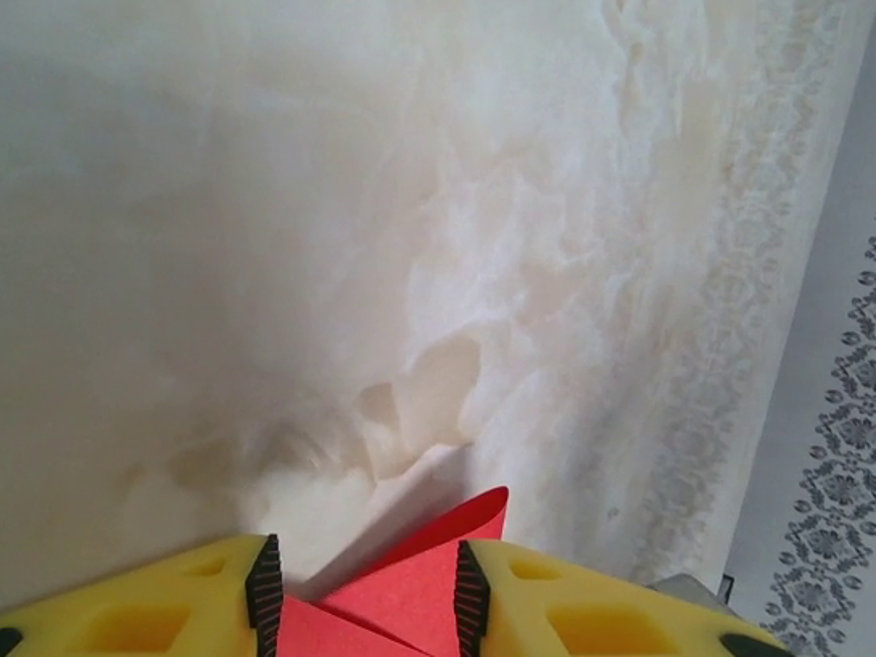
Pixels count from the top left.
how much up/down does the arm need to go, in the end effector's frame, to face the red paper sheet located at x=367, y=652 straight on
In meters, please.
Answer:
Down 0.039 m
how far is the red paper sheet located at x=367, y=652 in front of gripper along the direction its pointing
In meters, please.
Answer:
About 0.016 m
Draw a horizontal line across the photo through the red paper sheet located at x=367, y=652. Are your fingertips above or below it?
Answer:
Above
